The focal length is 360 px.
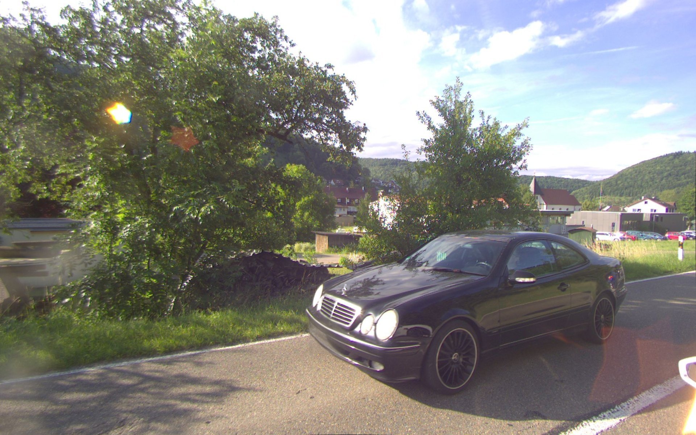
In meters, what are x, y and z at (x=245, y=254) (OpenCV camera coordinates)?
(-2.29, 0.73, 7.78)

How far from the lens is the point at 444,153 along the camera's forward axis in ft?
34.7

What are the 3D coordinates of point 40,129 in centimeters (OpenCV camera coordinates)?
(-590, -165, 679)

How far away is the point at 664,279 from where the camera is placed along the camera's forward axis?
9337 mm

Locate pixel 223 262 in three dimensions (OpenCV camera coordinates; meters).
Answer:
(-2.51, 0.80, 7.06)

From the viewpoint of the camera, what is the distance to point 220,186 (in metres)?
6.01

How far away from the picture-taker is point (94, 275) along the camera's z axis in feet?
17.7

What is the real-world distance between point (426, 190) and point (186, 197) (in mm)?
6022

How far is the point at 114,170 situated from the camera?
18.9 feet

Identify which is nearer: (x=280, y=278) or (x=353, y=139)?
(x=280, y=278)

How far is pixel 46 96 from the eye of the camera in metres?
5.91

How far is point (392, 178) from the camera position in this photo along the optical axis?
10058 mm

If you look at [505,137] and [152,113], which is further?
[505,137]

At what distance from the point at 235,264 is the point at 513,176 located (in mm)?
7920

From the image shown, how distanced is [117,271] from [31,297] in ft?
27.0

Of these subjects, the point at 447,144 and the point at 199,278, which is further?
the point at 447,144

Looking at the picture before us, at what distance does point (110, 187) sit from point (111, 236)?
775mm

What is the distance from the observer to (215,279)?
23.2 feet

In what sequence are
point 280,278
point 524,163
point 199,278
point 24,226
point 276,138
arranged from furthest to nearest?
point 24,226, point 276,138, point 524,163, point 280,278, point 199,278

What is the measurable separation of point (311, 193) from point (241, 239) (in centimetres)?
2776

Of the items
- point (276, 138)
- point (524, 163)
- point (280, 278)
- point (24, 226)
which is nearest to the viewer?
point (280, 278)

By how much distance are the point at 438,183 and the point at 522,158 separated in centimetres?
223

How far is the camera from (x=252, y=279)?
7.68m
